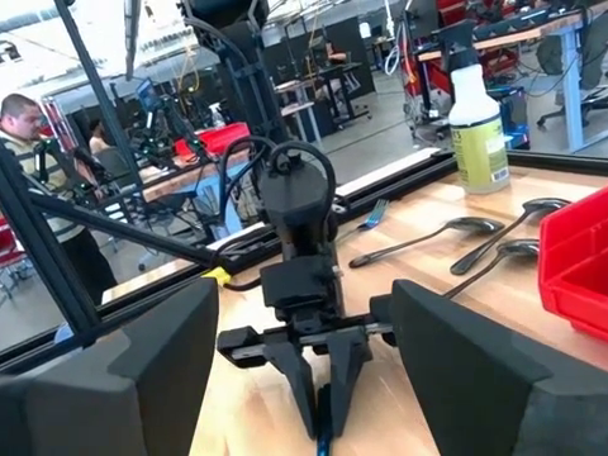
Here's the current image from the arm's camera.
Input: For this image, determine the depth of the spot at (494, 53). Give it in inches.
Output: Around 142.3 in.
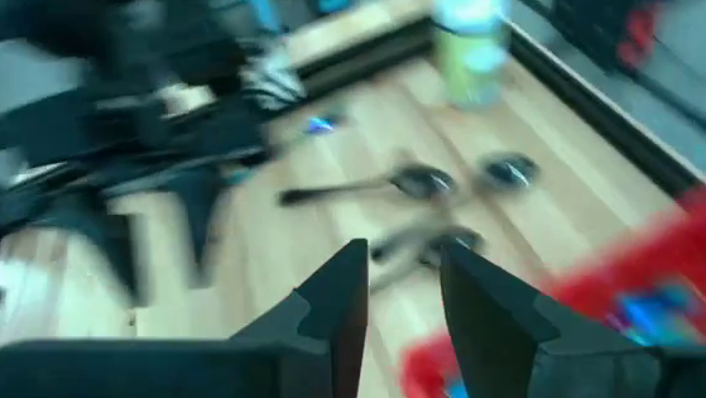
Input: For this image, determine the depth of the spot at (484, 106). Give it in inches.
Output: Around 19.4 in.
